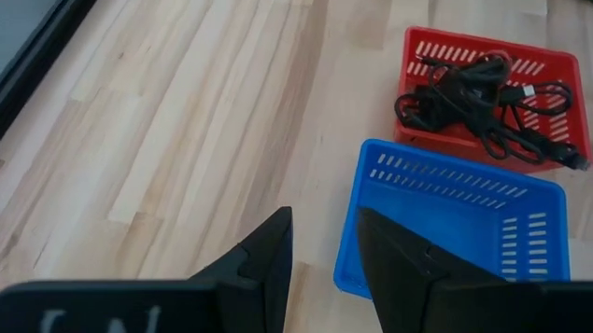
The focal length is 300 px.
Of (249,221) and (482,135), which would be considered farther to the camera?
(249,221)

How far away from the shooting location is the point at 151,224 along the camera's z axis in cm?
26.4

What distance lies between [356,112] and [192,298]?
0.957 feet

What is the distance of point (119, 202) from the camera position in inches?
10.66

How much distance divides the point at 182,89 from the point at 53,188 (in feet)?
0.492

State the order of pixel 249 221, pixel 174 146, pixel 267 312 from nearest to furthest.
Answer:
pixel 267 312 < pixel 249 221 < pixel 174 146

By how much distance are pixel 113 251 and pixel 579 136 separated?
0.392m

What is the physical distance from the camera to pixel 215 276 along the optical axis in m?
0.059

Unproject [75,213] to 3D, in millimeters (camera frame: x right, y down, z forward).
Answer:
(-196, 41, 266)

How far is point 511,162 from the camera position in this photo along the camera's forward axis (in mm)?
232

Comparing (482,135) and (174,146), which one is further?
(174,146)

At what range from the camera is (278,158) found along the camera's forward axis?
0.949 feet

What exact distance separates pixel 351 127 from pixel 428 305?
25.3cm

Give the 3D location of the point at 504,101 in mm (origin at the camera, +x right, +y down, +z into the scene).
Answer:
(176, -55, 252)

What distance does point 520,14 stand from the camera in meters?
0.362

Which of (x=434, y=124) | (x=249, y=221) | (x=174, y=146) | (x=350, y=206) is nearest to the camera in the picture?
(x=350, y=206)

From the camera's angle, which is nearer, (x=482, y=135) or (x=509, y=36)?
(x=482, y=135)

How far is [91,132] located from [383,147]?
0.905 ft

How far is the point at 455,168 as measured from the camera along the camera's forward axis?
0.231 meters

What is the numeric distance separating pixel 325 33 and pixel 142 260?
0.298 m

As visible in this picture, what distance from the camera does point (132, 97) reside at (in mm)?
311

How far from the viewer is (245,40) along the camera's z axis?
0.341m

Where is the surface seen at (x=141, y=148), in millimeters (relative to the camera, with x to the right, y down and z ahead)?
(-149, -17, 290)
